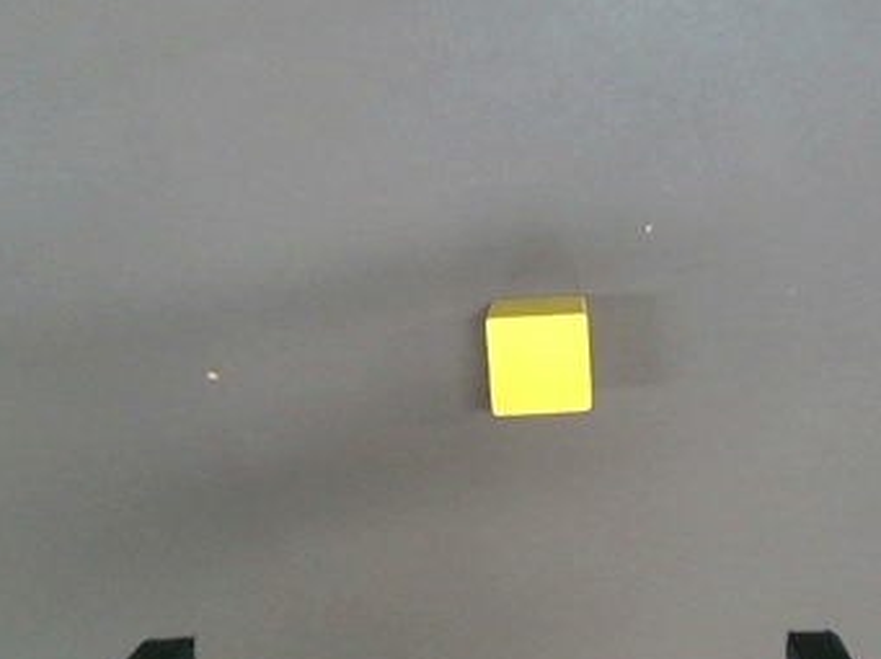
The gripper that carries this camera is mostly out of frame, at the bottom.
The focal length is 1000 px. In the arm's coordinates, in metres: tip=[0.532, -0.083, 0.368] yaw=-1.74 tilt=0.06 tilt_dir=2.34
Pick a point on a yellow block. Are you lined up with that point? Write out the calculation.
Yellow block: pixel (533, 334)
Going straight down, the gripper lands at: (555, 290)
Gap right in the picture ≈ -0.010 m
Gap up in the picture ≈ -0.016 m
Picture right, in the arm's axes = (cos(yaw), sin(yaw)) = (cos(-1.74), sin(-1.74)) = (-0.168, -0.986)
Picture up, in the arm's axes = (-sin(yaw), cos(yaw)) = (0.986, -0.168)
Move = gap right × picture right + gap up × picture up = -0.010 × (-0.168, -0.986) + (-0.016) × (0.986, -0.168) = (-0.014, 0.013) m
New position = tip + move = (0.532, -0.083) + (-0.014, 0.013) = (0.518, -0.070) m
Distance to move = √((-0.014)² + 0.013²) = 0.019 m
Lined up (within 0.02 m)? 0.019 < 0.02, so yes
